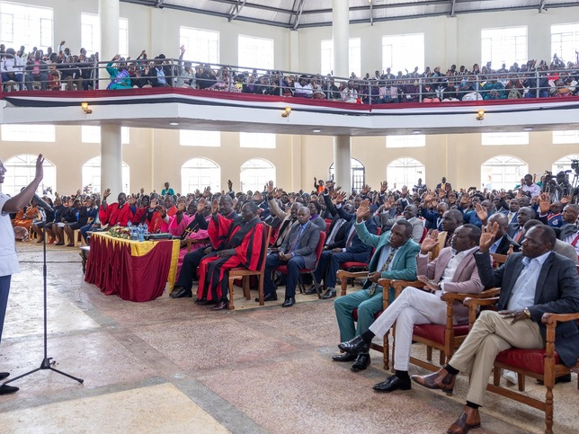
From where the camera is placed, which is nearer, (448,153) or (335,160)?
(335,160)

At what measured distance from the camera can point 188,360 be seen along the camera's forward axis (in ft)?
17.1

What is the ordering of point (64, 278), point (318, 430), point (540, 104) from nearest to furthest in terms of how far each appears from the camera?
point (318, 430) → point (64, 278) → point (540, 104)

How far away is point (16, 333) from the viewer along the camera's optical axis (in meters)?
6.31

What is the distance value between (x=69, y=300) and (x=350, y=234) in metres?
3.98

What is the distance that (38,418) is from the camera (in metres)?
4.01

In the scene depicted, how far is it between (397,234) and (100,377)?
2747 mm

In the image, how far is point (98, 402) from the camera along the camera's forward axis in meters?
4.28

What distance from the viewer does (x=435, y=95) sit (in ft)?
54.9

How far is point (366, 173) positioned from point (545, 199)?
1588cm

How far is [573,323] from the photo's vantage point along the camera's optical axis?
385 cm

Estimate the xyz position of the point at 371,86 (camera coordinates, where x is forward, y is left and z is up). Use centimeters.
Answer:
(1708, -242, 383)

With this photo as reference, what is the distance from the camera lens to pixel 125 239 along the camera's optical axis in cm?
820

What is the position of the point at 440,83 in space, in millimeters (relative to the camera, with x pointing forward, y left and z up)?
(16448, -4301, 3803)

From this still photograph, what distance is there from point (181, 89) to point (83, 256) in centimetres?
500

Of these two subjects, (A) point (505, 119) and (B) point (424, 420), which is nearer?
(B) point (424, 420)

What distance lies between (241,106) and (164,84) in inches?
77.3

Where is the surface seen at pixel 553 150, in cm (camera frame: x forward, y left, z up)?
(2133, -976, 246)

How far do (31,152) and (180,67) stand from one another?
794cm

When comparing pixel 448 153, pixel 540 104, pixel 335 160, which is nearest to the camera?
pixel 540 104

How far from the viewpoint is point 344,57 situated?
18.3 m

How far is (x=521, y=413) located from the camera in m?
3.97

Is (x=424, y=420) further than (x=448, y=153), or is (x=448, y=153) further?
(x=448, y=153)
